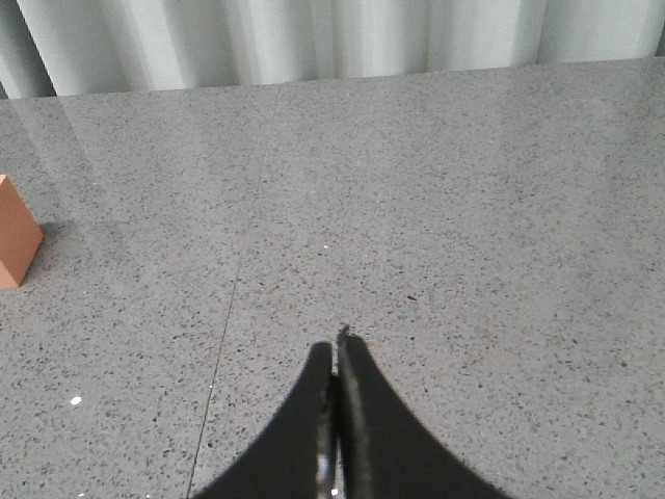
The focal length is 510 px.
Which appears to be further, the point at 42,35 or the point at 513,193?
the point at 42,35

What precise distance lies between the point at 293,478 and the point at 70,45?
0.670 m

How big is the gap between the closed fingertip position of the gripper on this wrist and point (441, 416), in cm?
18.3

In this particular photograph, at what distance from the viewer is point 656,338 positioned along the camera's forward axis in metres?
0.306

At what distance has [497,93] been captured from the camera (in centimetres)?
56.1

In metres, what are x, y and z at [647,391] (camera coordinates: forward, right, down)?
(0.280, 0.173, 0.084)

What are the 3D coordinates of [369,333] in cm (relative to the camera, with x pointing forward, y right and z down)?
(32.3, 2.5, 6.0)

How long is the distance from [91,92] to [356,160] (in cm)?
38.1

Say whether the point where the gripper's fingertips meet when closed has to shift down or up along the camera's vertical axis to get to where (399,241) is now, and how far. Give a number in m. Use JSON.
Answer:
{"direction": "up", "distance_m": 0.029}

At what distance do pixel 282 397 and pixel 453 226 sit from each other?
19.0cm

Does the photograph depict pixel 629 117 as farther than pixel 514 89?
No

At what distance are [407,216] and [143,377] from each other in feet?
0.738

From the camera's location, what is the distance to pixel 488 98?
55.4 cm

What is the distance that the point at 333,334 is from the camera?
1.066 ft

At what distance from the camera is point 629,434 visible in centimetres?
26.3

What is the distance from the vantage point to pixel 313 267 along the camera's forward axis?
0.372 metres

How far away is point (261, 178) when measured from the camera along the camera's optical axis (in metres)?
0.467

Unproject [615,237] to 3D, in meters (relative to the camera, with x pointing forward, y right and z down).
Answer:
(0.374, 0.207, 0.000)

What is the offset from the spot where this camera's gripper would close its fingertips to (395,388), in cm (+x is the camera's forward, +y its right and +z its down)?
(17.6, 3.5, 5.4)

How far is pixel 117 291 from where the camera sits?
14.51 inches

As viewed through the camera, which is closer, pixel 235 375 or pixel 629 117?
pixel 235 375

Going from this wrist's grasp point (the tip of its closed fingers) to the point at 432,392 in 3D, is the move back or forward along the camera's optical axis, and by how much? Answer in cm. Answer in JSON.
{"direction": "forward", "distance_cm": 17.2}

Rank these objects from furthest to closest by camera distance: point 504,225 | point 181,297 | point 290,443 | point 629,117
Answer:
point 629,117 > point 504,225 > point 181,297 > point 290,443

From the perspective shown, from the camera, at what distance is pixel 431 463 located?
0.223 feet

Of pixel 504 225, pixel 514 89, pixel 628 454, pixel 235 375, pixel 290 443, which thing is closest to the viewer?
pixel 290 443

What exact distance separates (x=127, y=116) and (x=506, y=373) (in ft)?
1.601

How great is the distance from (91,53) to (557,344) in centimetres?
60.0
